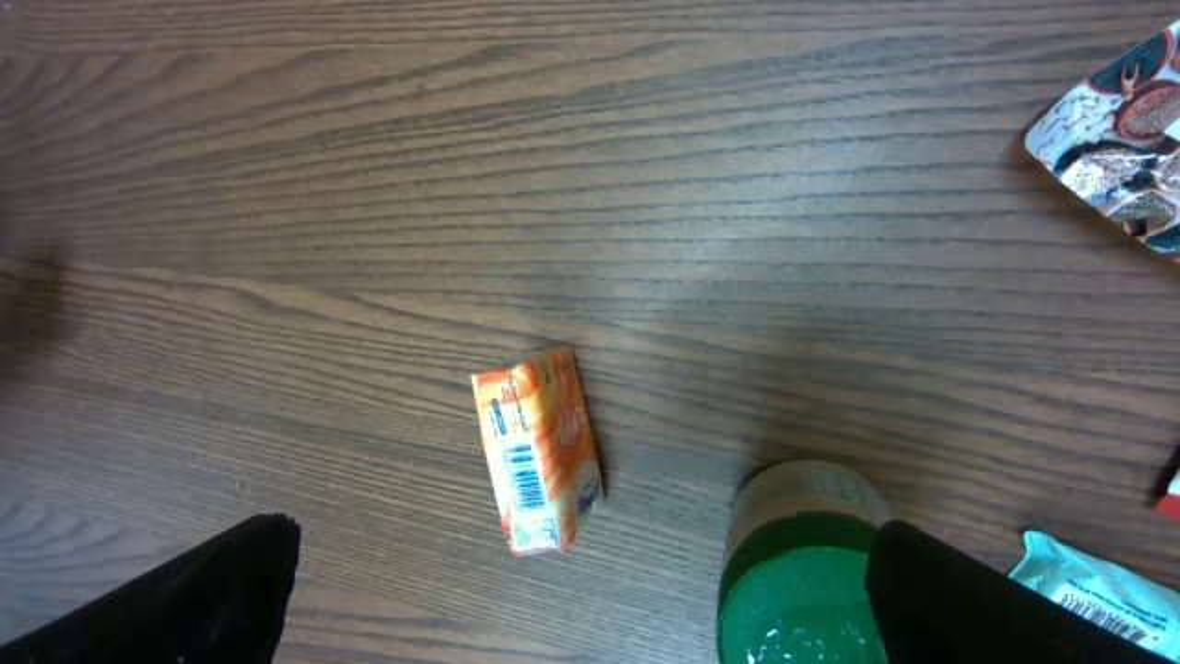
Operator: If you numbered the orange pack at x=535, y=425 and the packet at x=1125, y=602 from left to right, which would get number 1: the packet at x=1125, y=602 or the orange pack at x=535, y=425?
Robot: The orange pack
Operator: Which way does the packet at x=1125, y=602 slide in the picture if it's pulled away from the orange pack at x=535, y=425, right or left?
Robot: Right
